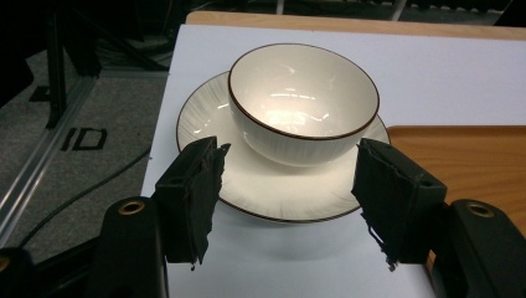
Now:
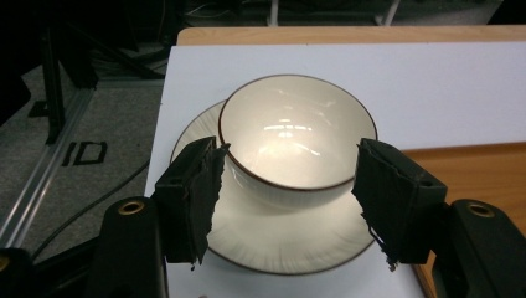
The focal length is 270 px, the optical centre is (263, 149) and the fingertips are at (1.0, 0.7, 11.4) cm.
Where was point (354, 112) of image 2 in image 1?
[359, 83]
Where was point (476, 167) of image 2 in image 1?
[474, 146]
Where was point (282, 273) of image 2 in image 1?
[282, 219]
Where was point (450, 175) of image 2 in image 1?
[448, 152]
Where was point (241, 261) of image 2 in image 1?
[245, 208]
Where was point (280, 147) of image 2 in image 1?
[285, 113]
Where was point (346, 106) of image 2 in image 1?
[352, 77]
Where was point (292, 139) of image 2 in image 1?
[296, 106]
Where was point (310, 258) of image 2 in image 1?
[309, 212]
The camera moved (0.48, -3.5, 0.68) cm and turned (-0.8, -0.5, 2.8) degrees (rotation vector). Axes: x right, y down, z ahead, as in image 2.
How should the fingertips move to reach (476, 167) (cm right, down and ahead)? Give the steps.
In image 1: (474, 146)
Lens distortion: small
Without the rotation = (474, 146) rotated by (0.8, 0.5, -2.8) degrees = (477, 132)
Disparity in y = 132 - 167 = -35 px
Pixels from centre = 132 - 149 = -17 px
Depth = (focal length · move down - pixels from centre · move ahead) / disparity = (270 · (-3.5) - (-17) · 0.68) / (-35) = (-945 - (-11.56)) / (-35) = -933.44 / (-35) = 26.7 cm
Right of the camera ≈ 21.4 cm
Down from the camera ≈ 1.8 cm
From the fingertips = (right, down, depth) - fingertips = (21.4, 1.8, 26.7) - (1.0, 0.7, 11.4) = (20.4, 1.1, 15.3) cm
Between the fingers? no
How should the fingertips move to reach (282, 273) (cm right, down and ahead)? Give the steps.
In image 1: (282, 219)
Lens distortion: small
Without the rotation = (282, 219) rotated by (0.8, 0.5, -2.8) degrees = (288, 214)
Disparity in y = 214 - 273 = -59 px
Pixels from centre = 214 - 149 = 65 px
Depth = (focal length · move down - pixels from centre · move ahead) / disparity = (270 · (-3.5) - 65 · 0.68) / (-59) = (-945 - 44.2) / (-59) = -989.2 / (-59) = 16.8 cm
Right of the camera = (x - centre x) · depth / focal length = (282 - 263) · 16.8 / 270 = 1.2 cm
Down from the camera = (y - centre y) · depth / focal length = (273 - 149) · 16.8 / 270 = 7.7 cm
From the fingertips = (right, down, depth) - fingertips = (1.2, 7.7, 16.8) - (1.0, 0.7, 11.4) = (0.2, 7.0, 5.4) cm
Between the fingers? no
